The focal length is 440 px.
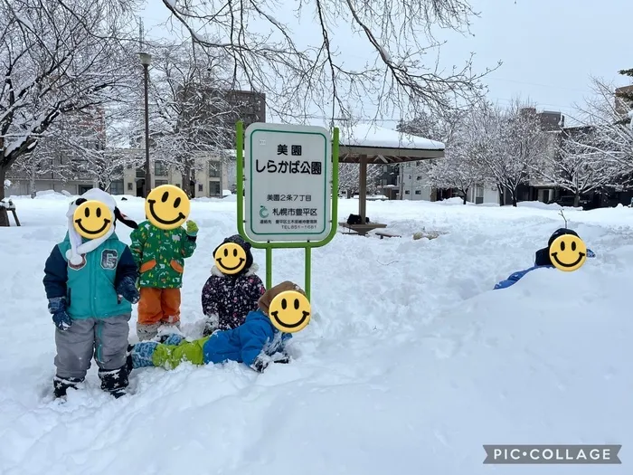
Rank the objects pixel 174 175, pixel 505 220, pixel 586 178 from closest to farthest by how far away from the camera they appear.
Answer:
pixel 505 220 → pixel 586 178 → pixel 174 175

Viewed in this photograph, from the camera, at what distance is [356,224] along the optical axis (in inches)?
548

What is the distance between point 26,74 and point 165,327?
34.6 ft

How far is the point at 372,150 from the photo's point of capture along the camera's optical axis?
11.6 meters

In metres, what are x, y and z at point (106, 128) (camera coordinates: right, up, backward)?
(-8.69, 4.48, -17.98)

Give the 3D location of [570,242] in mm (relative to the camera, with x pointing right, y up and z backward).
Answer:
(2055, -44, -3525)

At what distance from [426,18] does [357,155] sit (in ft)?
24.6

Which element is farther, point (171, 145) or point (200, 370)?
point (171, 145)

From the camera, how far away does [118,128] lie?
2269 cm

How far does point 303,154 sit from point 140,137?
918 inches

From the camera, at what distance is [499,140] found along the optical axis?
31266 mm

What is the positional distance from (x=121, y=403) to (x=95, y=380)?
0.50 meters

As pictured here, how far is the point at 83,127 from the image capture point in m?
14.1

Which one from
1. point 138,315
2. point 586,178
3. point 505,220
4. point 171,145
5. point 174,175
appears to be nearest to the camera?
point 138,315

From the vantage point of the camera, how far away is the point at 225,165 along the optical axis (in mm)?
27875

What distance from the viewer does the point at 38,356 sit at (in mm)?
3699

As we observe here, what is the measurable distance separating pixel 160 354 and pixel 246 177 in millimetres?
1593

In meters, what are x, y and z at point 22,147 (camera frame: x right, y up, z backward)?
(-7.40, 2.27, -10.94)

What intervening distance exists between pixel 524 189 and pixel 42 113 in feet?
136

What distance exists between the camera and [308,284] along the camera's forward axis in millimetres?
4211

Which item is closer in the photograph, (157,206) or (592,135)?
(157,206)

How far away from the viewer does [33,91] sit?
32.7 feet

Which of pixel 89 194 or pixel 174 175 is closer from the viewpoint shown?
pixel 89 194
